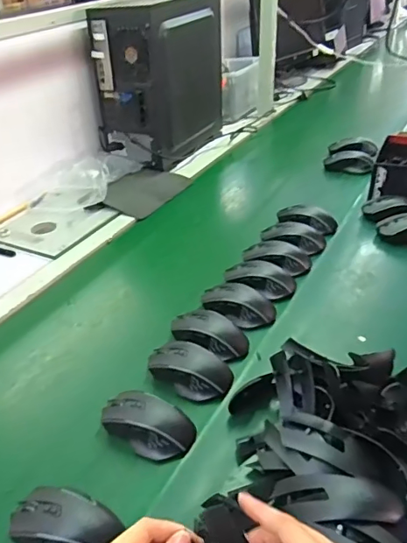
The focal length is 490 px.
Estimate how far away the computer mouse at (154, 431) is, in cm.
60.3
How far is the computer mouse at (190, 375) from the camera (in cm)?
67.6
